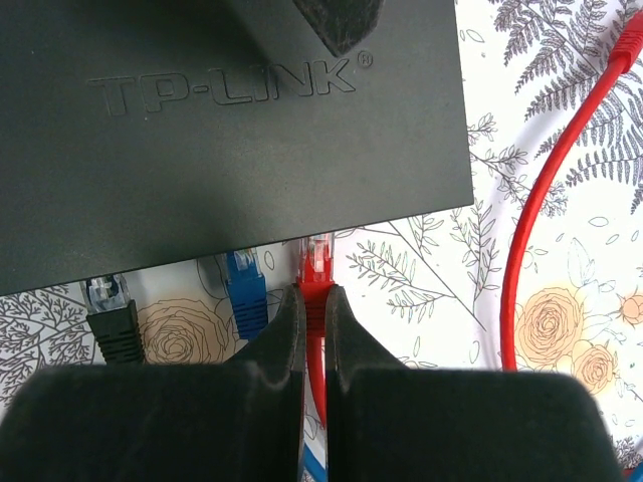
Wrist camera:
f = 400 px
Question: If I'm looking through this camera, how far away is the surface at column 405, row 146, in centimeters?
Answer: 13.4 cm from the camera.

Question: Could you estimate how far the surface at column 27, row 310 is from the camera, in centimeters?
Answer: The surface at column 27, row 310 sits about 13.2 cm away.

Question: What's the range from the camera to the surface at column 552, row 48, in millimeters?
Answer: 175 mm, roughly.

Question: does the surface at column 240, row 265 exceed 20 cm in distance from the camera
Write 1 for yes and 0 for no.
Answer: 0

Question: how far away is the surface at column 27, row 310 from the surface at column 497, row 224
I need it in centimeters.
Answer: About 18.7 cm.

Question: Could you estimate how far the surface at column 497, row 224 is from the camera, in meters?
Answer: Estimated at 0.178 m.

